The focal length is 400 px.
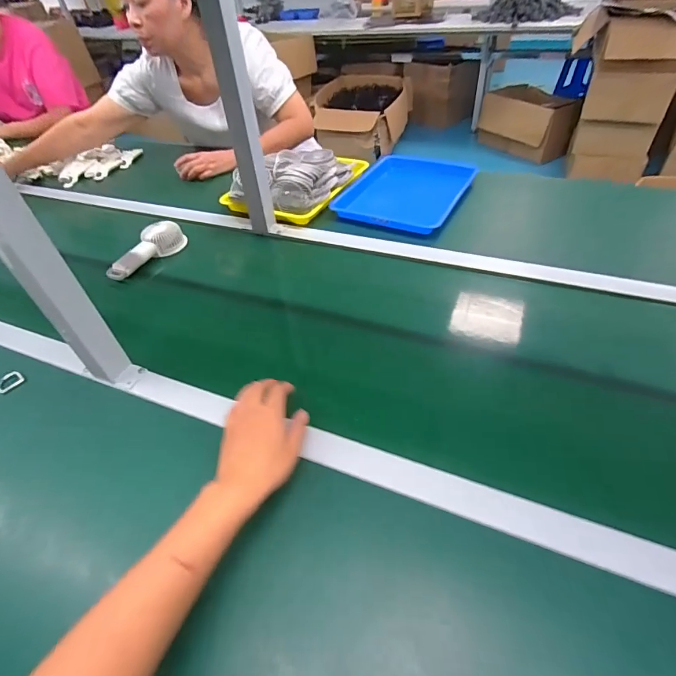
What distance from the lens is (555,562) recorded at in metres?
0.400

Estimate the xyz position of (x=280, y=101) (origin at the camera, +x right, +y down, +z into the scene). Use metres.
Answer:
(-0.160, -0.664, 1.115)

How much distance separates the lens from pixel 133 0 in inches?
37.05

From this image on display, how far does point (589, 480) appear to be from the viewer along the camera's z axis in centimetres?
49.3

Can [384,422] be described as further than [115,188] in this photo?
No

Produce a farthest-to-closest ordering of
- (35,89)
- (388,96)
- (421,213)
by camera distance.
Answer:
(388,96) → (35,89) → (421,213)

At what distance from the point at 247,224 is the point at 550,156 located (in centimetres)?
234.9

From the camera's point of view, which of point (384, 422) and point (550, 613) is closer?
point (550, 613)

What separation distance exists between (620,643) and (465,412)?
1.084 ft

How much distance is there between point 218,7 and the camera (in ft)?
1.933

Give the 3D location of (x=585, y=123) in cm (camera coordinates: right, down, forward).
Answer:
(130.9, -113.5, 209.9)

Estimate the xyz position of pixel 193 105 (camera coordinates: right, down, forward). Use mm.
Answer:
(-432, -695, 1183)

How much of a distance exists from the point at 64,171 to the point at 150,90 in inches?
13.70

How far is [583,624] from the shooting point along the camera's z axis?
374mm

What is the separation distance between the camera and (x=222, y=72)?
647 millimetres

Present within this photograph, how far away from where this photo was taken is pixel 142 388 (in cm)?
58.2

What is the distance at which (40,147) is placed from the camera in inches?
45.19

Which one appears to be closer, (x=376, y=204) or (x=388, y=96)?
(x=376, y=204)

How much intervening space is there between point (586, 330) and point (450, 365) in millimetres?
316

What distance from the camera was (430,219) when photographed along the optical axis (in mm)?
835

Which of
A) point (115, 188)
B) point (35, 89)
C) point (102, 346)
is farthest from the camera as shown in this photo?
point (35, 89)

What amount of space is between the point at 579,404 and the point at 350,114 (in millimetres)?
2481

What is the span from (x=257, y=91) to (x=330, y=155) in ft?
0.943
